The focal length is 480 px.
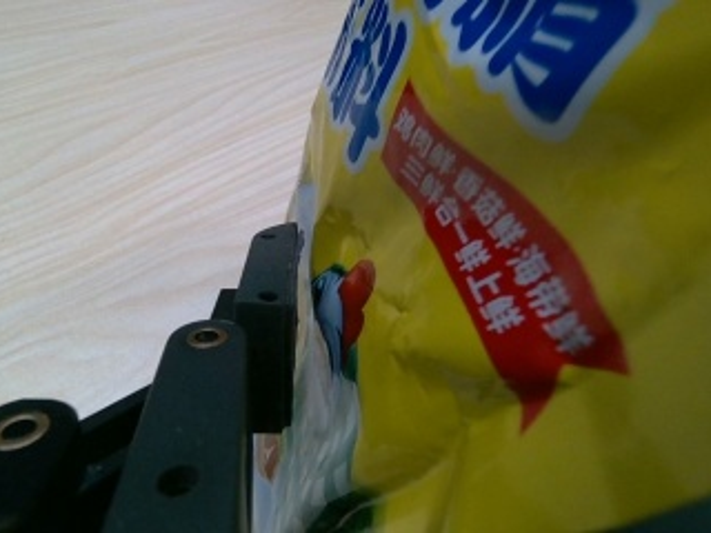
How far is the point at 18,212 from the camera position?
207 mm

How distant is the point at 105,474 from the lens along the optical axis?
0.07 metres

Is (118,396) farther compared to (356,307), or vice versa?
(118,396)

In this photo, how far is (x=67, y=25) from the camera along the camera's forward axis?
0.32 meters

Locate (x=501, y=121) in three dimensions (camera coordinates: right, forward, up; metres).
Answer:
(0.017, 0.058, 0.017)

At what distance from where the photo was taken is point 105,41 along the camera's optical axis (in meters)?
0.31

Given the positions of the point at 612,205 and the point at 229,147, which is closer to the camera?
the point at 612,205

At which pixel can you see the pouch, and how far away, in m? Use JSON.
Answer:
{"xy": [534, 267], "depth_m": 0.055}

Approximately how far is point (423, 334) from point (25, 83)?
0.31m

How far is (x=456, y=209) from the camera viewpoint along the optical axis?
0.209 ft

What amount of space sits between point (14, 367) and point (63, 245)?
0.194 feet

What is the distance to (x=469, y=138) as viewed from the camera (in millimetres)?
62

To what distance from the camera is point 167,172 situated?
0.24m

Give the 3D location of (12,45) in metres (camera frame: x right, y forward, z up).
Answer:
(-0.222, 0.293, 0.144)

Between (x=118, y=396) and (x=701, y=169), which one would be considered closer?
(x=701, y=169)

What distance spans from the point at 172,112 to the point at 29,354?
163mm

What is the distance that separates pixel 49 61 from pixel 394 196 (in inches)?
12.33

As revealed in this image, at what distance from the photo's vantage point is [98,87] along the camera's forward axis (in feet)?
0.91
